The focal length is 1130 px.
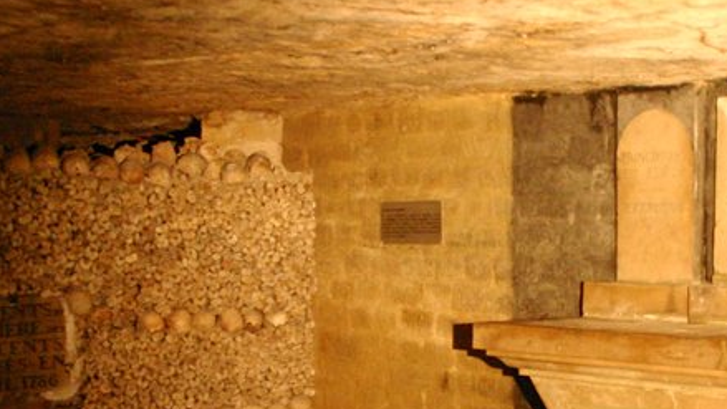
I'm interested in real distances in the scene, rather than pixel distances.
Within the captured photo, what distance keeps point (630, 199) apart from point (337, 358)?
2.32m

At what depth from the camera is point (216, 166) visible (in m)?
6.93

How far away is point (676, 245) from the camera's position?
503cm

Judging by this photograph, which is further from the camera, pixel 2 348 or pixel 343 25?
pixel 2 348

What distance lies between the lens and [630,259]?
5224 millimetres

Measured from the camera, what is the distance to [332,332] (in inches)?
270

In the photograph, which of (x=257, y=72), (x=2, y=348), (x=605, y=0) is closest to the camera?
(x=605, y=0)

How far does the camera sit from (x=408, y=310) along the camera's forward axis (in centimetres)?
633

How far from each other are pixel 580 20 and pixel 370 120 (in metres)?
2.88

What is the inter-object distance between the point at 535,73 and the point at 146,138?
3.76 metres

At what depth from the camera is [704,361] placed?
3931 mm

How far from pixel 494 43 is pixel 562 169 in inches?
57.5

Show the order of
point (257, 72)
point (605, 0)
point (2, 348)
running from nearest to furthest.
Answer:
point (605, 0), point (257, 72), point (2, 348)

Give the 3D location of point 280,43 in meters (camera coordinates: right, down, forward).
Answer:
(-0.29, -0.58, 4.32)

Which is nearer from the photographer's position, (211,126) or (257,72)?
(257,72)

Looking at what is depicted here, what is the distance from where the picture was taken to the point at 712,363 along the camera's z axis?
391cm

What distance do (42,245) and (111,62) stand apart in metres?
2.26

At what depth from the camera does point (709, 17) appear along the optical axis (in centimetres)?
358

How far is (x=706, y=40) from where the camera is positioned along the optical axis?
398cm

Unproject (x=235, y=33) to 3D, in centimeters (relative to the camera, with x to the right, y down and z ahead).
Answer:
(-43, -59, 411)

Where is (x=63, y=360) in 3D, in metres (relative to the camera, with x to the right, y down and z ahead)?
(-1.70, 0.90, 6.73)

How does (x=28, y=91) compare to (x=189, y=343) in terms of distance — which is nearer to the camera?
(x=28, y=91)

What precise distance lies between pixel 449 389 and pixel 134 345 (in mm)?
1929
